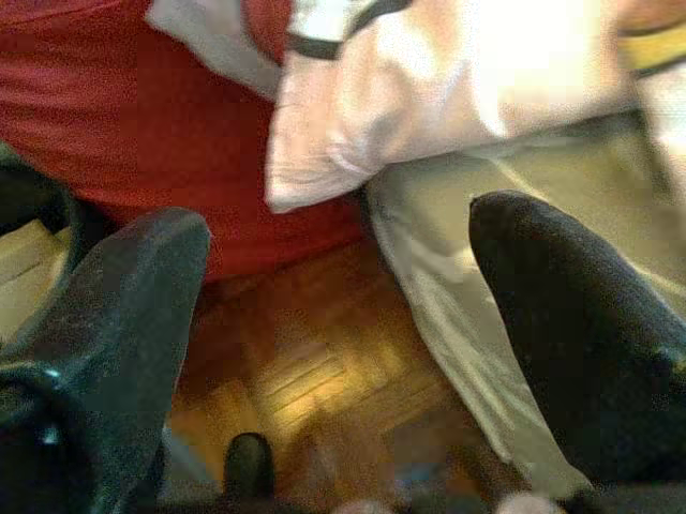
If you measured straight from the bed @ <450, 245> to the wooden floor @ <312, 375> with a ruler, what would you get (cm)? 45.3 centimetres.
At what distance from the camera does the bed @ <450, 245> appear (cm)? 24.4 centimetres.
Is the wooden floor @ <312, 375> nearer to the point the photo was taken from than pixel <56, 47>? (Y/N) N.
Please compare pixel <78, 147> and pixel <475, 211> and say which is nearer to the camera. Pixel <475, 211>.
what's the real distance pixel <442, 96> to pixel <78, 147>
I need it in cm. 38.2 centimetres.
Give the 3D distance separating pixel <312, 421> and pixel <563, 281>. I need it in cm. 60.1 centimetres.
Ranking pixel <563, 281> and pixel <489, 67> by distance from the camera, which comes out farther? Pixel <489, 67>.
